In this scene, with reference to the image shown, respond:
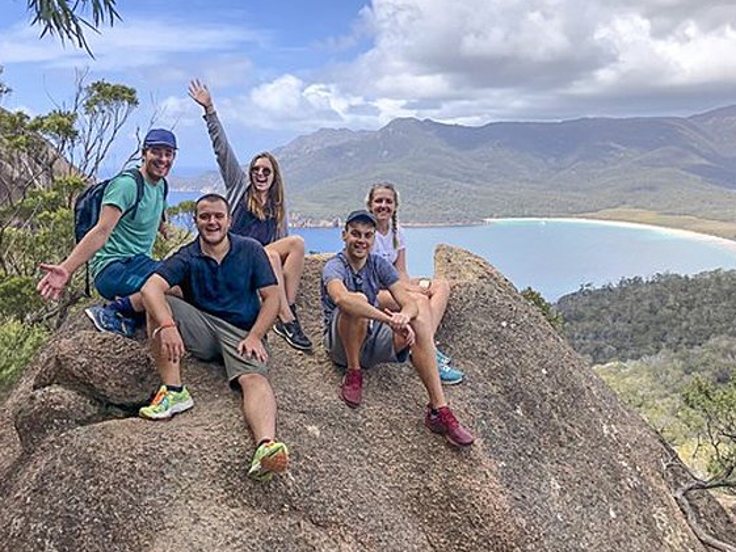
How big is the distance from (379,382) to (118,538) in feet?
8.52

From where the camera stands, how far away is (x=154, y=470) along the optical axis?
5.01 meters

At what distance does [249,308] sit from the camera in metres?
5.79

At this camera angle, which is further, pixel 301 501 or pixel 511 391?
pixel 511 391

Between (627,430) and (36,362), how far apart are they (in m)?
6.07

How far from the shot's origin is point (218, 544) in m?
4.73

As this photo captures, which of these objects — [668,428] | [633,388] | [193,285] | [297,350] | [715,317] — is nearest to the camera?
[193,285]

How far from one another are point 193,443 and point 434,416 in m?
1.97

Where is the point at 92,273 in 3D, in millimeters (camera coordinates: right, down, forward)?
(-2302, -22, 6502)

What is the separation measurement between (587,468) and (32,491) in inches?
182

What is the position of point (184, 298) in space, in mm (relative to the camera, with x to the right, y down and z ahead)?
(-1367, 166, 5804)

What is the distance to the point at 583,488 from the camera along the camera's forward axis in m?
6.78

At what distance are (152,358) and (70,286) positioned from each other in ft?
43.9

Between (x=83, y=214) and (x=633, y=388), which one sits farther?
(x=633, y=388)

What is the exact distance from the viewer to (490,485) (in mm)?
6091

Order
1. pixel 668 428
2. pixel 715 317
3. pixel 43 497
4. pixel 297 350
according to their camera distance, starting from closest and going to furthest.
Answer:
pixel 43 497
pixel 297 350
pixel 668 428
pixel 715 317

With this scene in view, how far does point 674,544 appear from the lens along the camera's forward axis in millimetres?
7079

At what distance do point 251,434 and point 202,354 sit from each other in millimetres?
894

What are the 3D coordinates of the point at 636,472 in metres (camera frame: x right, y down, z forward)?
(2.57, 1.89, 7.56)

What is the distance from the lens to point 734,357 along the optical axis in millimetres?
52601

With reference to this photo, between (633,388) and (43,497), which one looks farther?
(633,388)

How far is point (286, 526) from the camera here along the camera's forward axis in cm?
502

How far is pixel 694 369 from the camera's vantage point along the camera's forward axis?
51.7 metres
